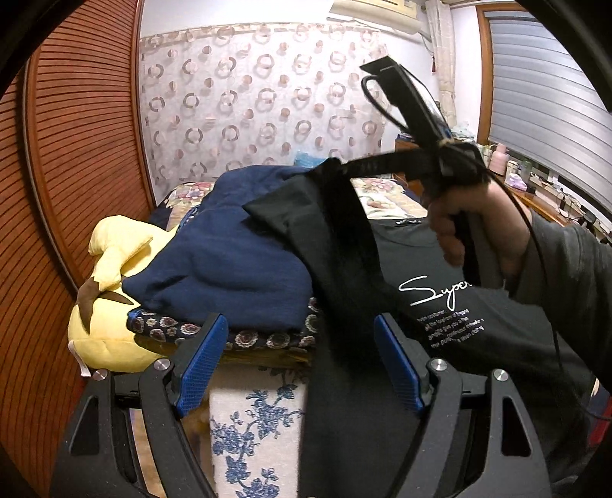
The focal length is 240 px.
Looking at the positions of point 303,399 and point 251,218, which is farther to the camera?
point 251,218

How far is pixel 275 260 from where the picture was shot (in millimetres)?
212

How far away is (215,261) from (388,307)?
0.177 metres

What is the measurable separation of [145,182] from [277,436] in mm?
1195

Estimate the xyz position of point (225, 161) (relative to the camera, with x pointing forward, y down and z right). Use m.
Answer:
(1.784, -0.807, -0.640)

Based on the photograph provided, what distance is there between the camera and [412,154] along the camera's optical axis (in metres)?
0.166

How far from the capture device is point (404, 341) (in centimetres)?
8.6

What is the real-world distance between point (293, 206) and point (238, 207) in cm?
7.8

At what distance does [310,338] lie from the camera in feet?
0.543

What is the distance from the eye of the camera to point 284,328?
0.524 feet

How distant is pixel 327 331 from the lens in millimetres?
186

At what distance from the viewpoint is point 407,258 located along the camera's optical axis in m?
0.311

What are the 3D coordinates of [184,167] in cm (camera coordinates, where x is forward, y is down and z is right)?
(172.2, -76.5, -100.0)

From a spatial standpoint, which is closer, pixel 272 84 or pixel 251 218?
pixel 251 218

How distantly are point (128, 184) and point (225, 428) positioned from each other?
1.025 metres

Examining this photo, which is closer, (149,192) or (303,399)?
(303,399)

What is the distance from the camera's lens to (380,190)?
1315 mm
